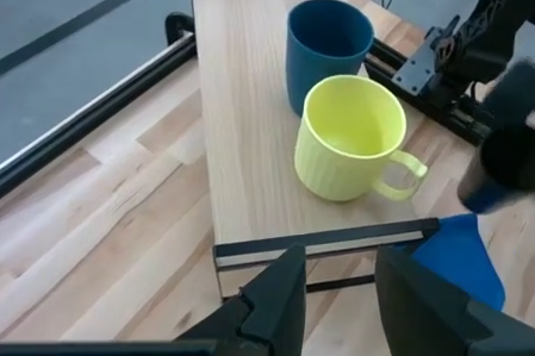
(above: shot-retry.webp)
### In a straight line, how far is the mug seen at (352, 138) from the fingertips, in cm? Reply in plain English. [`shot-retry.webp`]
About 28.0 cm.

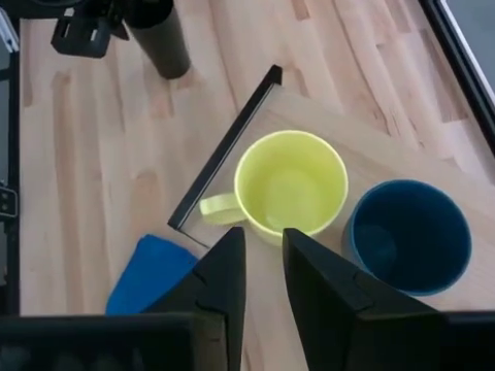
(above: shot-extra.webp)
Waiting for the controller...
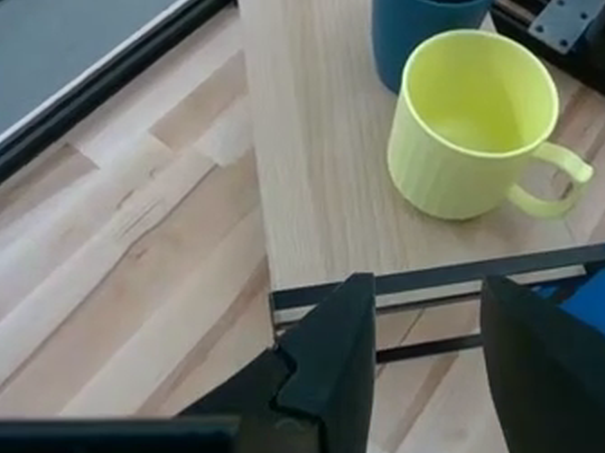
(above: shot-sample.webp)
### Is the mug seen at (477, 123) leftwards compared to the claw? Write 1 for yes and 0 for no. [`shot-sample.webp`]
0

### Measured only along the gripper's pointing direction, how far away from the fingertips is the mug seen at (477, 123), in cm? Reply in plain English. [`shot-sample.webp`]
Approx. 27.6 cm.

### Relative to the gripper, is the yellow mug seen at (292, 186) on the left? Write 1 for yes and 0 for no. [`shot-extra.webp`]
0

